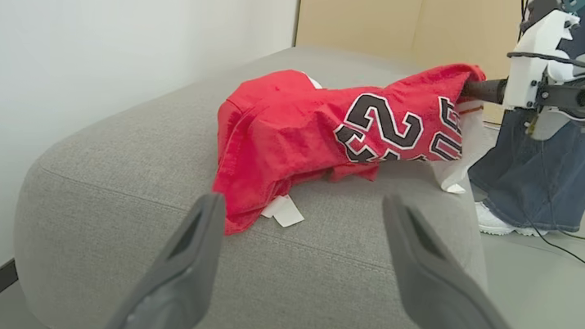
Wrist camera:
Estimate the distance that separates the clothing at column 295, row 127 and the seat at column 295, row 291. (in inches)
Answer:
6.3 in
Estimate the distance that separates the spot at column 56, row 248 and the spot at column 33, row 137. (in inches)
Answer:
13.3 in
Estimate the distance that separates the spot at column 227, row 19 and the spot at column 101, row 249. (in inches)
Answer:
40.5 in
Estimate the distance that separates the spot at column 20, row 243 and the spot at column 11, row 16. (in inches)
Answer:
14.1 in
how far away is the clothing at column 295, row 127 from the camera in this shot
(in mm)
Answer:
395 mm
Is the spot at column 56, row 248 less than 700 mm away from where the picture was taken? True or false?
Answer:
true
